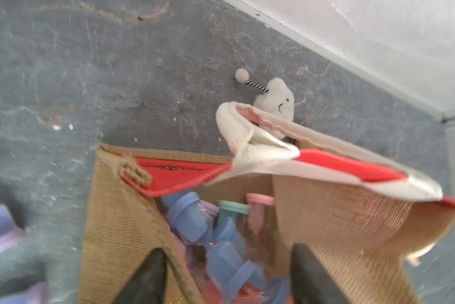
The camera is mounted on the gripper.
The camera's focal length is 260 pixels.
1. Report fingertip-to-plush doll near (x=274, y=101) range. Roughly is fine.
Approximately 317 mm.
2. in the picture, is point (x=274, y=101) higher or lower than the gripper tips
Higher.
